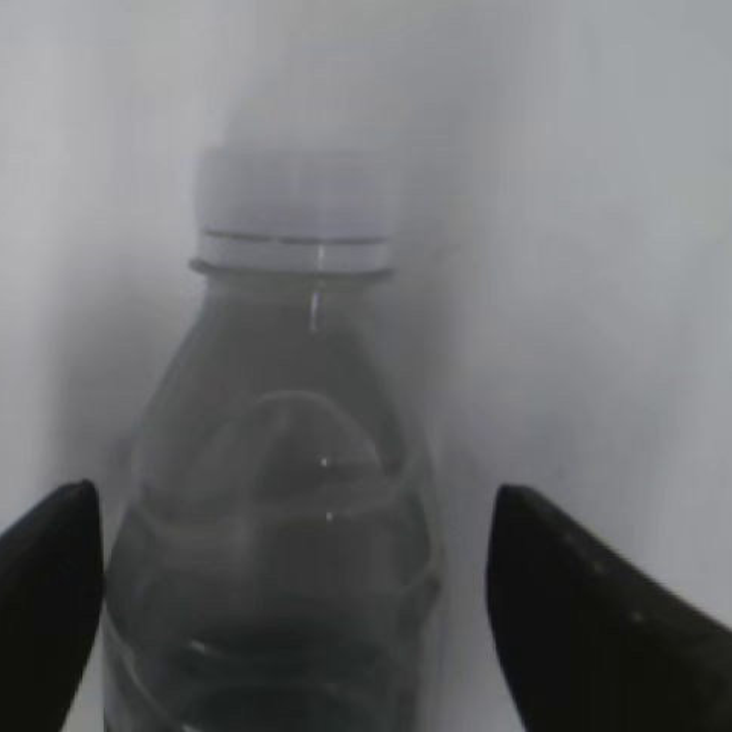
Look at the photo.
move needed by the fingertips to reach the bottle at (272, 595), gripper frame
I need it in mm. 4 mm to the left, 28 mm down and 25 mm forward
